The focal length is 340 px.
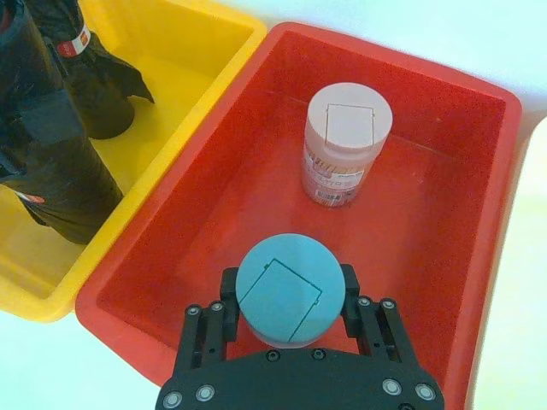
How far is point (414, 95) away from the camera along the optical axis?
0.816ft

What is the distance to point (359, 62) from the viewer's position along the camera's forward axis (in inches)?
9.72

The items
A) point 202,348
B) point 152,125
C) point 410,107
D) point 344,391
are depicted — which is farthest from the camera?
point 152,125

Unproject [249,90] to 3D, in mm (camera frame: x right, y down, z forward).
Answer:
(-17, -80, 233)

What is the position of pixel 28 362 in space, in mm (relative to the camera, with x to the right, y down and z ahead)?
(-161, 103, 217)

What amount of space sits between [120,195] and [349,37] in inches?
8.07

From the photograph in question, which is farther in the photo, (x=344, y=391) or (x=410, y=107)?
(x=410, y=107)

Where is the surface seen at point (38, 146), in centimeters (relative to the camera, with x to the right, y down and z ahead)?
(-10.2, -2.5, 14.4)

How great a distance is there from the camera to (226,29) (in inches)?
10.45

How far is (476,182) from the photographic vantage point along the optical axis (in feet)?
0.689

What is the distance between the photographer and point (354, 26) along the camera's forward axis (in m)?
0.248

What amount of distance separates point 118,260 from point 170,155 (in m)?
0.067

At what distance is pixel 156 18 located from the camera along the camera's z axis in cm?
28.9

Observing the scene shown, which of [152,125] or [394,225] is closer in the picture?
[394,225]

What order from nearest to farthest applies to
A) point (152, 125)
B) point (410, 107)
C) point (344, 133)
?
point (344, 133)
point (410, 107)
point (152, 125)

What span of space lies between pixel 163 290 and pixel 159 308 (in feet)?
0.040

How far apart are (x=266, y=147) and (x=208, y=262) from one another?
0.354 ft

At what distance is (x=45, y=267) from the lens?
24.2cm

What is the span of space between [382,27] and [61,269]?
0.955ft

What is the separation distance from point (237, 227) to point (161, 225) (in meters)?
0.071

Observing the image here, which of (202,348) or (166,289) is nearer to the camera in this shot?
(202,348)

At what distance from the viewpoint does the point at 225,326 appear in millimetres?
130

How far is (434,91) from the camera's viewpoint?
238mm
